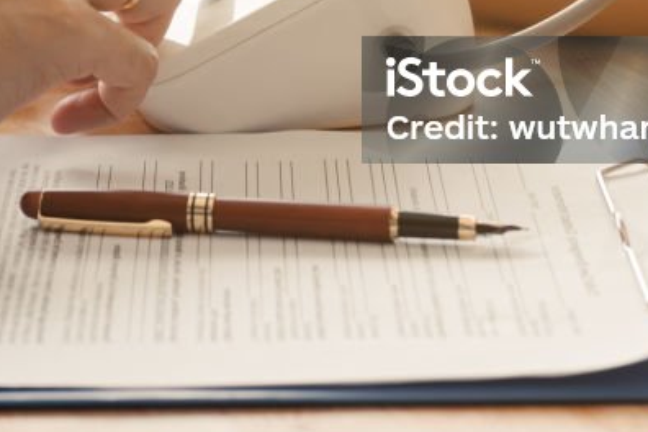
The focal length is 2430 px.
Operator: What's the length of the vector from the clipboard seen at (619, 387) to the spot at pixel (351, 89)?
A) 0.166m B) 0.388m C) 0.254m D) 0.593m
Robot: A
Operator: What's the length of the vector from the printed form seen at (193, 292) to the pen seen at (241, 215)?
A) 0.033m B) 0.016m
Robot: A
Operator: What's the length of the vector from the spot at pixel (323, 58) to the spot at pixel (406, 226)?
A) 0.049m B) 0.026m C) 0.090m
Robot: C
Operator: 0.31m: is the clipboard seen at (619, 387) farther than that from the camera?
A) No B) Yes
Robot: B
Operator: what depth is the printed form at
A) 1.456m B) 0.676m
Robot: B
